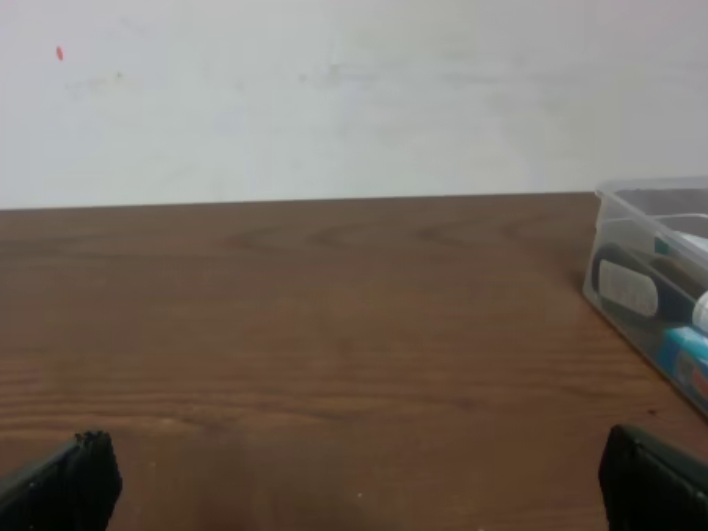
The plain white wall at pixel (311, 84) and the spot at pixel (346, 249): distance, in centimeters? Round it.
18
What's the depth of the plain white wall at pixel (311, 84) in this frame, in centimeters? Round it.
55
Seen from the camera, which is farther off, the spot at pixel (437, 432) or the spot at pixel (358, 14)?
spot at pixel (358, 14)
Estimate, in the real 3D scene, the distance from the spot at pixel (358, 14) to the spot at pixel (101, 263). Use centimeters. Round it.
35
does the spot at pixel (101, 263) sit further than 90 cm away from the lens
No.
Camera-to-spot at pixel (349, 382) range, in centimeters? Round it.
35
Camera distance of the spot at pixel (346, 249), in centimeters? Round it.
51
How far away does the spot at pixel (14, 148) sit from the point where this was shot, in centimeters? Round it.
54
